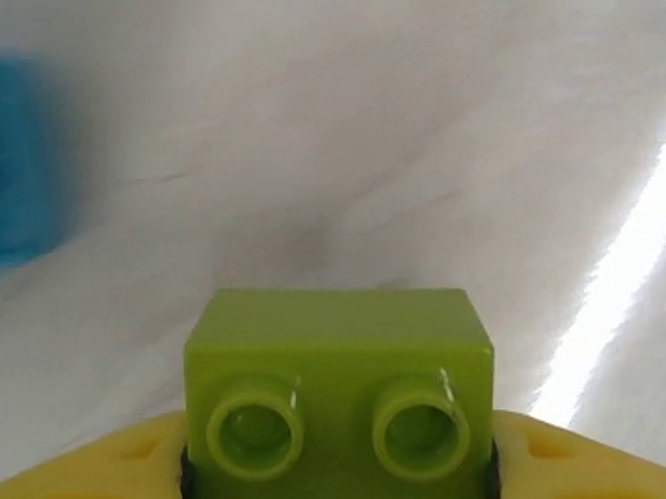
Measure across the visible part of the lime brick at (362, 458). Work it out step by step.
True size ≈ 3.1 cm
Edge pixels: (188, 458), (492, 458)
Size in pixels = 492 - 188 = 304 px
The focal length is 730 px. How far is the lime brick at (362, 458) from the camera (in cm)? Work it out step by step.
Distance = focal length × true size / size in pixels = 730 × 3.1 / 304 = 7.4 cm
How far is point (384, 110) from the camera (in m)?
0.123
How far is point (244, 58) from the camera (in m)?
0.123
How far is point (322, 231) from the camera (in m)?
0.125
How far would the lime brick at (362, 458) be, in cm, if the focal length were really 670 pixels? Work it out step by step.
Distance = focal length × true size / size in pixels = 670 × 3.1 / 304 = 6.8 cm
